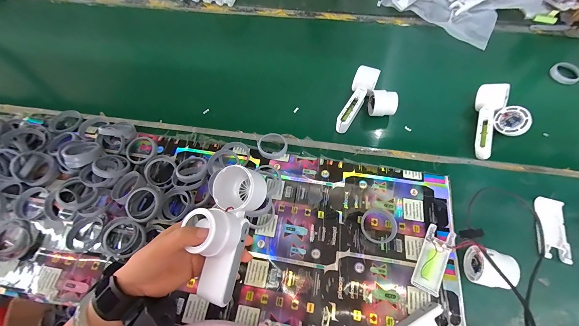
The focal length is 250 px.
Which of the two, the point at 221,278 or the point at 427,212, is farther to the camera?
the point at 427,212

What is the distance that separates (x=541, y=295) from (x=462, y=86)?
746mm

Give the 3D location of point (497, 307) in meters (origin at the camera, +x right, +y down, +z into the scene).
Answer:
(0.312, 0.216, 0.375)

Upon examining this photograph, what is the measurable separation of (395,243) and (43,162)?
69.2cm

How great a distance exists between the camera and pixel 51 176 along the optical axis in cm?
49.9

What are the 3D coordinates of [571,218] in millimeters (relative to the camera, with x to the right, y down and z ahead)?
(484, 95, 430)

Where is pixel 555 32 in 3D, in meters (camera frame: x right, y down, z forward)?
(0.705, -0.345, 0.664)

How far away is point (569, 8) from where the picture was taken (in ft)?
2.141

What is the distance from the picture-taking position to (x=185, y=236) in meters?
0.267

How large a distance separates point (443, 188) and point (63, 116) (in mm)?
824

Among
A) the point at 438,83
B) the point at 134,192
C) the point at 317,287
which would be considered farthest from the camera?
the point at 438,83

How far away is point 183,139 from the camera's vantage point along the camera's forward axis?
527 millimetres

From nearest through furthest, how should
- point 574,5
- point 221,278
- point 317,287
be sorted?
point 221,278 < point 317,287 < point 574,5

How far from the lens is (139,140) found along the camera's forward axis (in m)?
0.522

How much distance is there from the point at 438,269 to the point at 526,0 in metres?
0.739

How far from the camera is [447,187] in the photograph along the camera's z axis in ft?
1.524

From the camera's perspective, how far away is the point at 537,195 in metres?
0.447

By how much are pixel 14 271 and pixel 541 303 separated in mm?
858

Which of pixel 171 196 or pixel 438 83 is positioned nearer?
pixel 171 196

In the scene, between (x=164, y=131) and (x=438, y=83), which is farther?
(x=438, y=83)

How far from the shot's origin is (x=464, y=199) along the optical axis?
451 millimetres

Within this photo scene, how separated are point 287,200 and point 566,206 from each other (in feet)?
1.601

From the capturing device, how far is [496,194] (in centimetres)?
44.8
